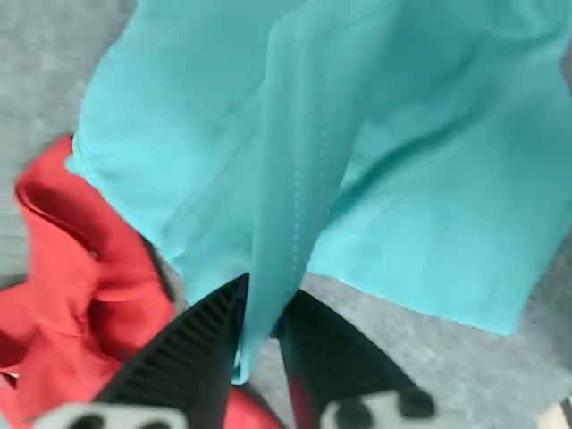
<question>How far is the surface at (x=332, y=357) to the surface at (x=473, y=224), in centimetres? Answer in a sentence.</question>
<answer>Measured point to point, the surface at (x=332, y=357) and the surface at (x=473, y=224) are 13.3 centimetres apart.</answer>
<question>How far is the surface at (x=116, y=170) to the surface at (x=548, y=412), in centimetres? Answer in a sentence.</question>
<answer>Measured point to point, the surface at (x=116, y=170) and the surface at (x=548, y=412) are 28.2 centimetres apart.</answer>
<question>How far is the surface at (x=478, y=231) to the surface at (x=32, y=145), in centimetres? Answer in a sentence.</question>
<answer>Measured point to point, the surface at (x=478, y=231) and the surface at (x=32, y=145) are 24.4 centimetres apart.</answer>
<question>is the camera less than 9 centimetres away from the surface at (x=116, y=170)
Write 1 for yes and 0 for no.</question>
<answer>0</answer>
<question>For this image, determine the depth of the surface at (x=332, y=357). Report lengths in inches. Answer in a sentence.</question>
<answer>Measured from the camera, the surface at (x=332, y=357) is 3.7 inches away.</answer>
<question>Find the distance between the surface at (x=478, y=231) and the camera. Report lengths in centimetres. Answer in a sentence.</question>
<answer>Seen from the camera, the surface at (x=478, y=231) lies at a depth of 19.7 centimetres.</answer>
